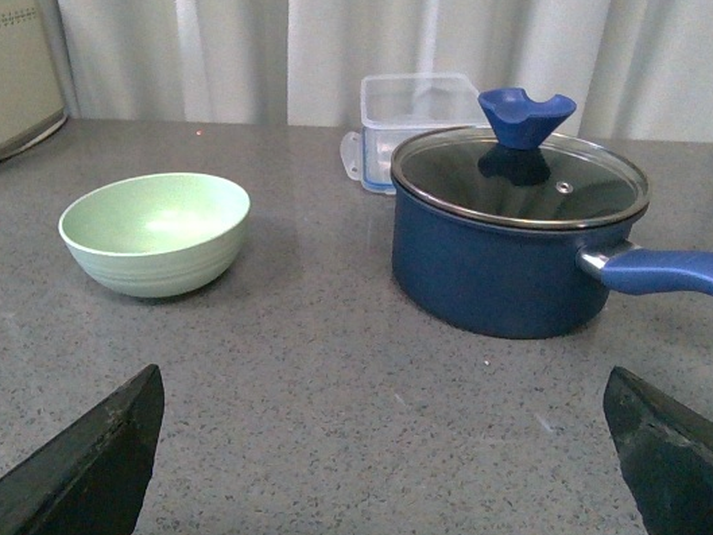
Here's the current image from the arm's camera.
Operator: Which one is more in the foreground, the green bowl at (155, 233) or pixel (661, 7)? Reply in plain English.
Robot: In this photo, of the green bowl at (155, 233) and pixel (661, 7), the one closer to the camera is the green bowl at (155, 233).
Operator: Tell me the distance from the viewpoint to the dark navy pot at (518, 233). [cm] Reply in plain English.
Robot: The estimated depth of the dark navy pot at (518, 233) from the camera is 29.8 cm.
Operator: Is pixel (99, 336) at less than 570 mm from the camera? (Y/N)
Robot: Y
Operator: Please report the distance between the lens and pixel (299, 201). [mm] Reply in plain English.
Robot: The range from the camera to pixel (299, 201) is 522 mm.
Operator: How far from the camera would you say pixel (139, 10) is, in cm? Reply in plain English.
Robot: From the viewpoint of this photo, pixel (139, 10) is 67.2 cm away.
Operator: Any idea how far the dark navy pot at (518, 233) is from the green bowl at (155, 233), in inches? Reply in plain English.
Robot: The direct distance between the dark navy pot at (518, 233) and the green bowl at (155, 233) works out to 11.0 in.
